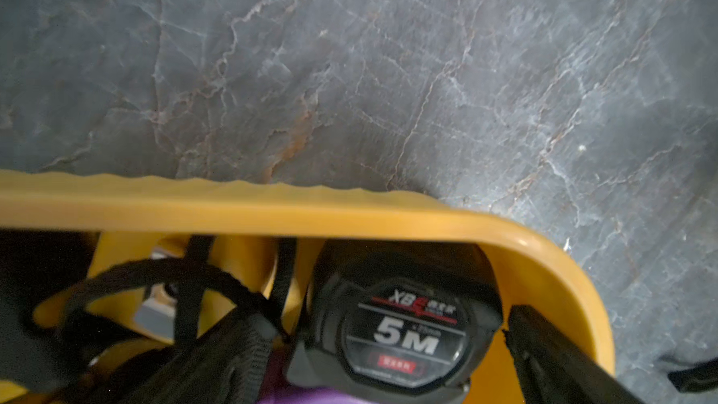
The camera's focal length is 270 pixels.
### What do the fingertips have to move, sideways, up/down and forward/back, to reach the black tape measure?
Right 0.8 cm / up 1.4 cm / back 0.9 cm

